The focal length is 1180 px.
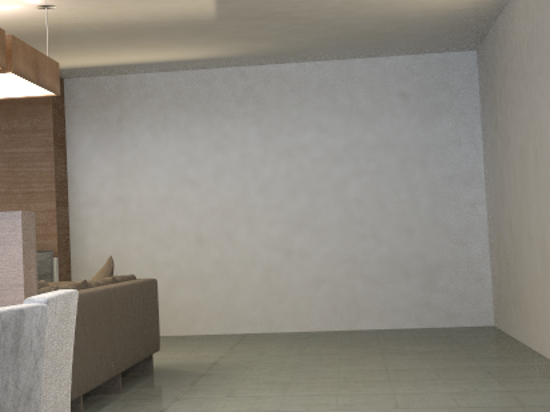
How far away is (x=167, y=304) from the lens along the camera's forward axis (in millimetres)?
11103

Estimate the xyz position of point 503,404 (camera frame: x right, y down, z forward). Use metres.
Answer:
(1.10, 0.96, 5.92)

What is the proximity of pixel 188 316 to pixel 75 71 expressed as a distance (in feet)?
8.30

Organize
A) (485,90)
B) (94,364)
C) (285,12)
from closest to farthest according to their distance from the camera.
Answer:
(94,364) < (285,12) < (485,90)

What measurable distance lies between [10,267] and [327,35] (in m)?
5.42

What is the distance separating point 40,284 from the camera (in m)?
5.94

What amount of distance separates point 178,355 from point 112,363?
2.69 m

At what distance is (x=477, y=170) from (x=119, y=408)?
5.64 m

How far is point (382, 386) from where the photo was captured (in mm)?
6794

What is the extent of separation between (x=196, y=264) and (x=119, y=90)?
5.99 feet

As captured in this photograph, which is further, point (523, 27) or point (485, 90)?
point (485, 90)

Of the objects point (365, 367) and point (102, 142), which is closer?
point (365, 367)

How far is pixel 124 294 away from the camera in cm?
687

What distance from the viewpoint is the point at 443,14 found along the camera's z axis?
29.8ft

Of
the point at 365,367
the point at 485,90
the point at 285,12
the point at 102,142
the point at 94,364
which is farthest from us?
the point at 102,142

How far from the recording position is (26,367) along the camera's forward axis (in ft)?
5.32

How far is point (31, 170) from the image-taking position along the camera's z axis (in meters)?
10.7

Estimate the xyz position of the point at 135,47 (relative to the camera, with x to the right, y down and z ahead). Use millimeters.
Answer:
(-1156, -1319, 9695)

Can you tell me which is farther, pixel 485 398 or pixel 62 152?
pixel 62 152

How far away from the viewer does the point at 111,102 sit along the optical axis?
1119cm

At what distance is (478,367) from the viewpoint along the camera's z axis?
24.9 feet

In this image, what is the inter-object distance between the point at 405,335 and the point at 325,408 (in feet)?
14.3

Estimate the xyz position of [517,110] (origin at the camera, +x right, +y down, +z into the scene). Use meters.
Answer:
(1.72, -0.69, 8.67)
